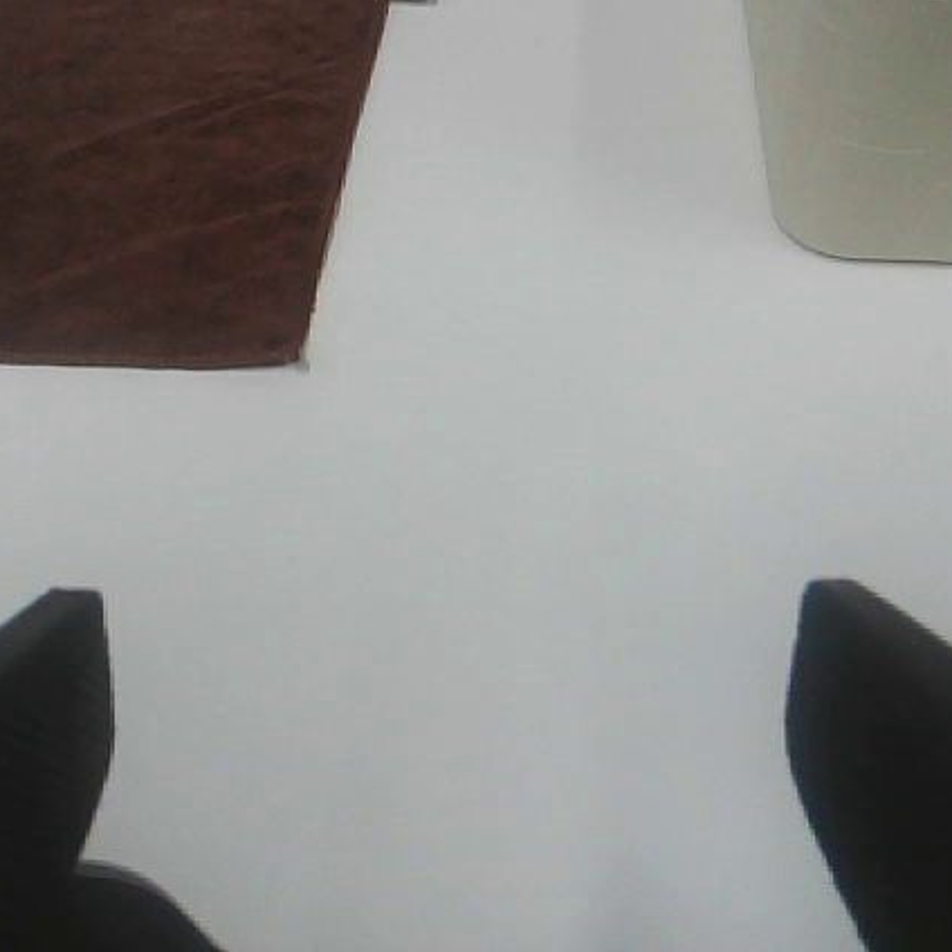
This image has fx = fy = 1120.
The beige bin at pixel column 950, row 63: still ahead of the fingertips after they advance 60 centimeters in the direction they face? no
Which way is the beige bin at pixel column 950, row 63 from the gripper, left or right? Hmm, right.
